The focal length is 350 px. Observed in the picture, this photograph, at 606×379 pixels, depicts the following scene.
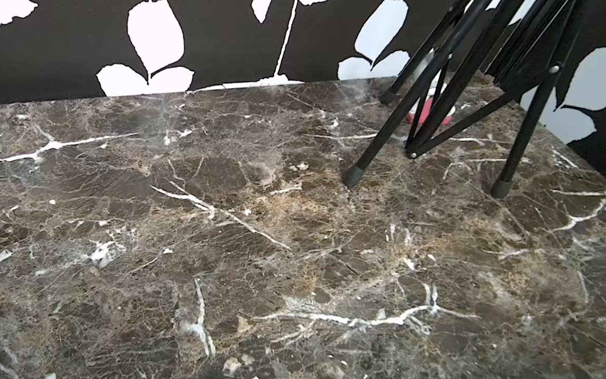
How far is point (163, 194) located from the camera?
0.377m

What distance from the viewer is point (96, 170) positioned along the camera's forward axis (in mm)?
371

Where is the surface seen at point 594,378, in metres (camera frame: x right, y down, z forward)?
(0.267, 0.170, 0.384)

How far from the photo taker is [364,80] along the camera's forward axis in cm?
65.4

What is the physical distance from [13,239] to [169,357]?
0.623 feet

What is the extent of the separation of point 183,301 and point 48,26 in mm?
365

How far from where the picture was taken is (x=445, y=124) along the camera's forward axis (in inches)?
24.52

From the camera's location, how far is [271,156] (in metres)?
0.466

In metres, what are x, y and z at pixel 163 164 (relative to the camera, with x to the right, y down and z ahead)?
(-0.169, -0.028, 0.405)

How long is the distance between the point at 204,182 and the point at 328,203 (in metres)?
0.151

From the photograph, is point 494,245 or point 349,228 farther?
point 494,245

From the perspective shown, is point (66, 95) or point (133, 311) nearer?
point (133, 311)

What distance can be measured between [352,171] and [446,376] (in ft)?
0.740

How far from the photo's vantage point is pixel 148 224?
346mm

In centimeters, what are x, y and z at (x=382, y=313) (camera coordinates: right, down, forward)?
(7.4, 11.5, 36.1)

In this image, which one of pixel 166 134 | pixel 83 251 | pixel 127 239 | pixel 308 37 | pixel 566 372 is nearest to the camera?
pixel 83 251

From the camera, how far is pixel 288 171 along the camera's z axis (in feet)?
1.505

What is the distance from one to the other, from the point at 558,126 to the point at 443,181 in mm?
356

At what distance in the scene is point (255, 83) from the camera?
0.596 meters

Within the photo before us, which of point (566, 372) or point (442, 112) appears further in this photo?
point (442, 112)

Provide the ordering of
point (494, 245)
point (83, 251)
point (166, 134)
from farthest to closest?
point (494, 245), point (166, 134), point (83, 251)

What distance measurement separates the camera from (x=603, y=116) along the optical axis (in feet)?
2.291

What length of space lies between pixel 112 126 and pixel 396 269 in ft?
1.239
